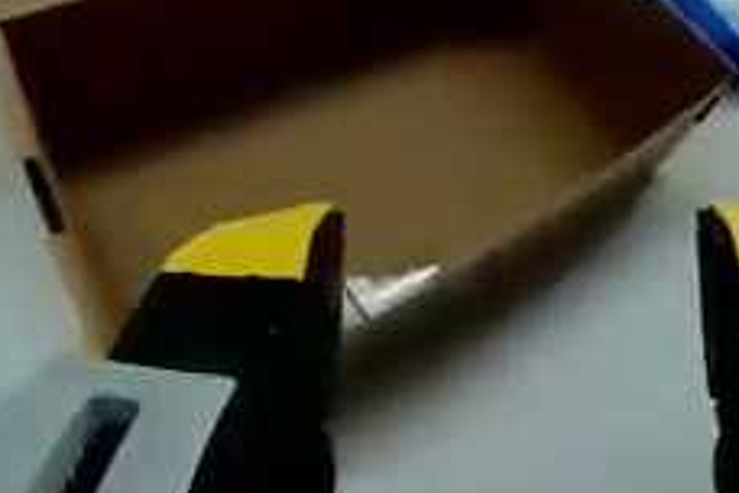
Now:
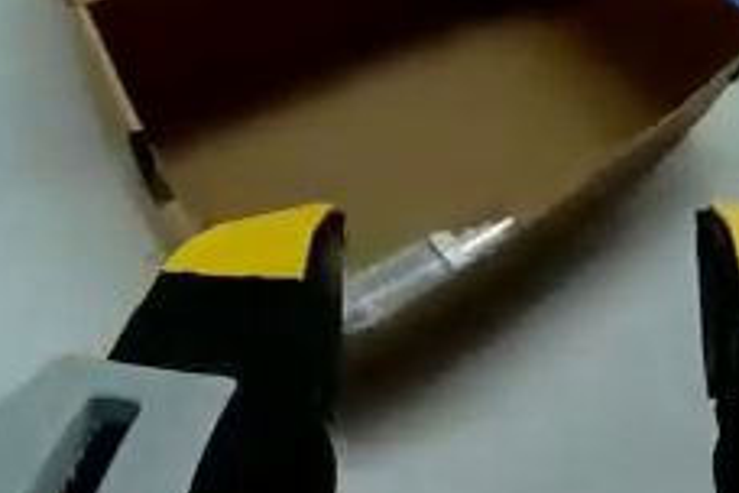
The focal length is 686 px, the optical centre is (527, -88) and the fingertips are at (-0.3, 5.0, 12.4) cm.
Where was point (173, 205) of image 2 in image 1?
[65, 237]
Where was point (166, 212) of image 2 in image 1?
[62, 243]
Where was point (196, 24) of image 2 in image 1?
[119, 46]
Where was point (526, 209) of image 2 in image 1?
[474, 247]
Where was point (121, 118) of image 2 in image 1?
[26, 145]
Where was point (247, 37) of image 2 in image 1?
[172, 61]
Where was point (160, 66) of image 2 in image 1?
[77, 90]
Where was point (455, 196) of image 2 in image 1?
[395, 234]
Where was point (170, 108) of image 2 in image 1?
[91, 133]
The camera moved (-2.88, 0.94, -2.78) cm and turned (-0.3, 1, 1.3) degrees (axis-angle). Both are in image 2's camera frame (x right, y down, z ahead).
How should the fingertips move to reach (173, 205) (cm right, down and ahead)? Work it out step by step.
In image 1: (65, 237)
Lens distortion: too large to triangulate
Depth ~ 18.4 cm
Right of the camera ~ -11.3 cm
Down from the camera ~ 9.4 cm
Offset = (right, down, depth) - fingertips = (-11.3, 9.4, 18.4) - (-0.3, 5.0, 12.4) = (-11.0, 4.4, 6.0) cm
If I closed now, would that point be between the fingertips? no
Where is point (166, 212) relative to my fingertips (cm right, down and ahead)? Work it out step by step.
In image 1: (62, 243)
Lens distortion: too large to triangulate
Depth ~ 18.9 cm
Right of the camera ~ -12.0 cm
Down from the camera ~ 9.9 cm
Offset = (right, down, depth) - fingertips = (-12.0, 9.9, 18.9) - (-0.3, 5.0, 12.4) = (-11.7, 4.9, 6.5) cm
If I closed now, would that point be between the fingertips? no
